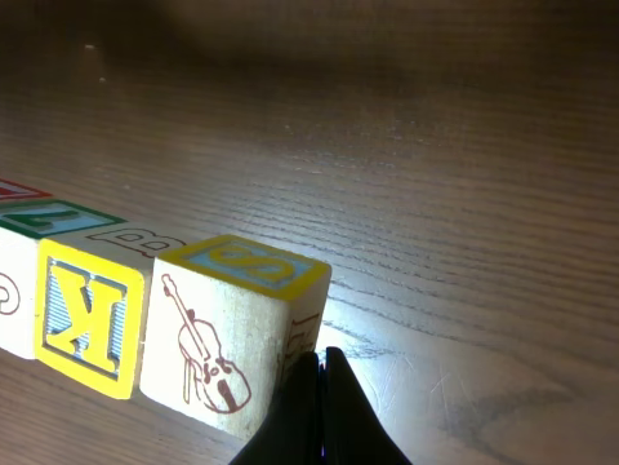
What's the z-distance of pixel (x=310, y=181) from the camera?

20.6 cm

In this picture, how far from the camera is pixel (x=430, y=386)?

21.3 cm

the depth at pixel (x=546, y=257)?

18.6 cm

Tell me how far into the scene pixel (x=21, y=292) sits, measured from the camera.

9.7 cm

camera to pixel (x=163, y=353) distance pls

8.7 cm

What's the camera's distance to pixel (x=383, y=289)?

20.8 cm

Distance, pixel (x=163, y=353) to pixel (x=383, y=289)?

13.9 cm

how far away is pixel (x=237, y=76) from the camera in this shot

20.3 cm

